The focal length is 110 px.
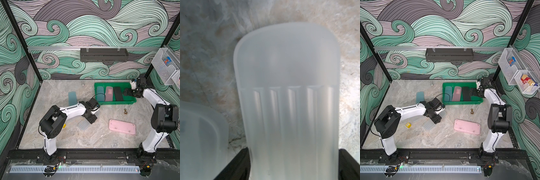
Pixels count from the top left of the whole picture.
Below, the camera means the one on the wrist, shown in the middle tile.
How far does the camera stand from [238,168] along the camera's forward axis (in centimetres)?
7.9

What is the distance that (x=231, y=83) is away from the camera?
0.109 m

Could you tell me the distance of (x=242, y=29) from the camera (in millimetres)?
99

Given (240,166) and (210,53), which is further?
(210,53)

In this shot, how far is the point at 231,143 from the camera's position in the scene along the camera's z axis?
12.0 centimetres

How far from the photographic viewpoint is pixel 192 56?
11.3 centimetres

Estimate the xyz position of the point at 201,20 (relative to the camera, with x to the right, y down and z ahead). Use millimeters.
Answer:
(-54, -54, 105)

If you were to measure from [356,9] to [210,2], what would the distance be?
0.120 m

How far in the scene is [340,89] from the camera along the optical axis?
3.54 inches

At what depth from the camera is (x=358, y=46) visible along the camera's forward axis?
82mm

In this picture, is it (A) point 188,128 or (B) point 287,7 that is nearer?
(B) point 287,7

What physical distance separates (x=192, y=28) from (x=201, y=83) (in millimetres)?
44

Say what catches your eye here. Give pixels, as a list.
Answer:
- frosted pencil case (286, 98)

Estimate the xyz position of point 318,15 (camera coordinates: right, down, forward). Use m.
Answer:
(0.041, -0.060, 0.086)

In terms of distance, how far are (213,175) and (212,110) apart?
69 mm

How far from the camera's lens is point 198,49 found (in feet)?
0.363
